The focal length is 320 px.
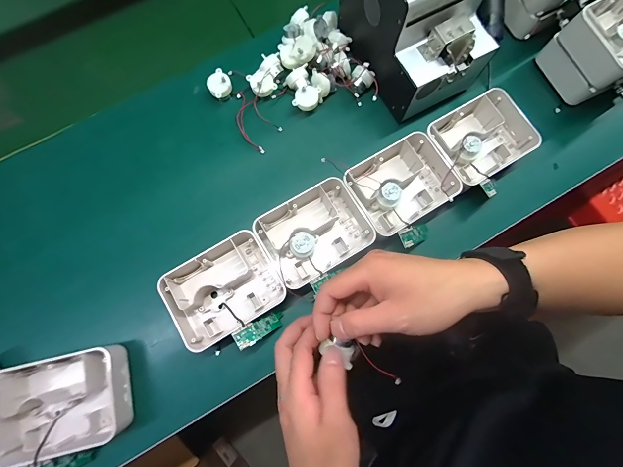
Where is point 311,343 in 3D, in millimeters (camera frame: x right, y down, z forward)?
(0, 100, 290)

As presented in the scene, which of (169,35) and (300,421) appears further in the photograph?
(169,35)

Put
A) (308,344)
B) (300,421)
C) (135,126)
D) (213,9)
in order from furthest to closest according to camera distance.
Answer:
(213,9) → (135,126) → (308,344) → (300,421)

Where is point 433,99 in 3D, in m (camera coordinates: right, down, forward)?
(0.165, -0.182, 0.432)

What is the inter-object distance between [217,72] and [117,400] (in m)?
0.425

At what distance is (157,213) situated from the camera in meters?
0.435

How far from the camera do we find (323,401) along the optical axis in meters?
0.264

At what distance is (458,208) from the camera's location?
0.436 m

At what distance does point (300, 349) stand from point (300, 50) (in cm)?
38.0

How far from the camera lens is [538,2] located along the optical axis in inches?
17.28

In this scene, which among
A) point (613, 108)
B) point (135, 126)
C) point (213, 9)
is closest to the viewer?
point (135, 126)

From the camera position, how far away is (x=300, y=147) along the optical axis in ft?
1.490

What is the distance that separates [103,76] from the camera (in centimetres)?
55.9

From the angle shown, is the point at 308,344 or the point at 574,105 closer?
the point at 308,344

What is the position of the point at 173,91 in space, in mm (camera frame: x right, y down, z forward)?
(-200, -205, 461)

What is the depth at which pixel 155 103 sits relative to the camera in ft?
1.486

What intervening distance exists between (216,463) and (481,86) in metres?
1.073

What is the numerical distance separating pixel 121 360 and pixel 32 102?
43.5 cm

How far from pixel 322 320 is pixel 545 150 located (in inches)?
18.64

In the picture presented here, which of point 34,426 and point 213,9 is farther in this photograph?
point 213,9

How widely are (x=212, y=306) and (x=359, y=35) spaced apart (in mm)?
421

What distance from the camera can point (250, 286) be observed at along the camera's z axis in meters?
0.407

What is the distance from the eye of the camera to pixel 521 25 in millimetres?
474
